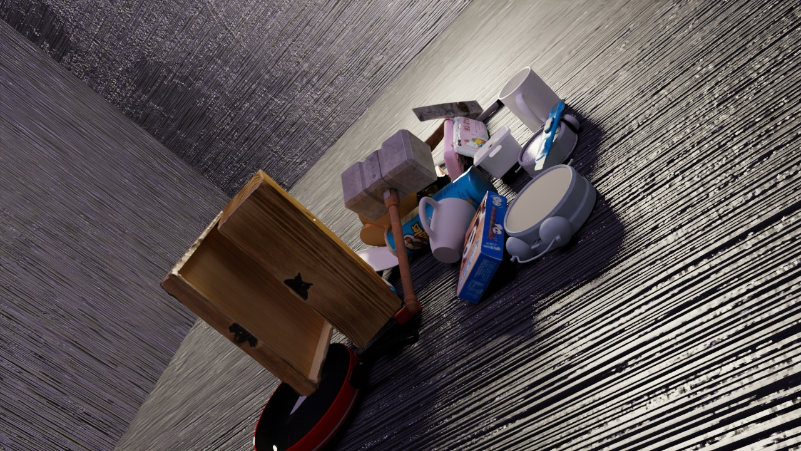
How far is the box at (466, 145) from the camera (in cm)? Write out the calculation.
Edges: (455, 117), (455, 178)
Actual size ~ 12.8 cm
Size in the image = 178 - 117 = 61 px
Focal length ~ 570 px
Distance = focal length * actual size / size in the image = 570 * 12.8 / 61 = 119.6 cm
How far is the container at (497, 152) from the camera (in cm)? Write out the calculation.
Edges: (473, 164), (509, 128)
Actual size ~ 8.8 cm
Size in the image = sqrt((509 - 473)**2 + (164 - 128)**2) = 51 px
Distance = focal length * actual size / size in the image = 570 * 8.8 / 51 = 98.4 cm
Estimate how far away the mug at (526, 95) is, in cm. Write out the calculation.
Edges: (508, 81), (546, 119)
Actual size ~ 9.4 cm
Size in the image = sqrt((546 - 508)**2 + (119 - 81)**2) = 54 px
Distance = focal length * actual size / size in the image = 570 * 9.4 / 54 = 99.2 cm
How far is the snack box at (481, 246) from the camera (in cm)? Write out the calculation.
Edges: (494, 192), (473, 303)
Actual size ~ 15.9 cm
Size in the image = sqrt((494 - 473)**2 + (303 - 192)**2) = 113 px
Distance = focal length * actual size / size in the image = 570 * 15.9 / 113 = 80.2 cm
